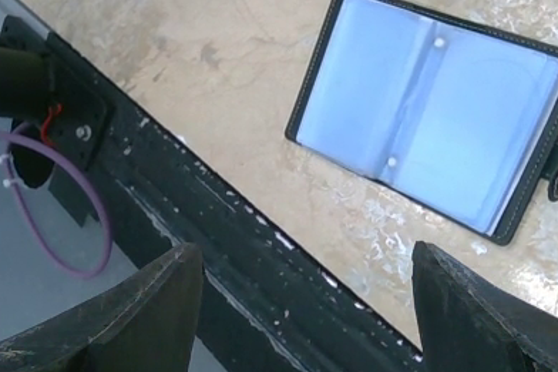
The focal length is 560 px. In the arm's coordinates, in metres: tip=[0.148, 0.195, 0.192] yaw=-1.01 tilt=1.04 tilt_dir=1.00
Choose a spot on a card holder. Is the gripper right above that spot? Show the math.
Card holder: at (447, 109)
Going straight down, the gripper lands at: (502, 227)
Gap right in the picture ≈ -0.028 m
Gap up in the picture ≈ 0.064 m
Picture right, in the arm's axes = (cos(yaw), sin(yaw)) = (cos(-1.01), sin(-1.01)) = (0.532, -0.847)
Picture up, in the arm's axes = (-sin(yaw), cos(yaw)) = (0.847, 0.532)
Move = gap right × picture right + gap up × picture up = -0.028 × (0.532, -0.847) + 0.064 × (0.847, 0.532) = (0.039, 0.058) m
New position = tip + move = (0.148, 0.195) + (0.039, 0.058) = (0.187, 0.253) m
Distance to move = √(0.039² + 0.058²) = 0.070 m
Lined up (within 0.02 m)? 0.070 ≥ 0.02, so no
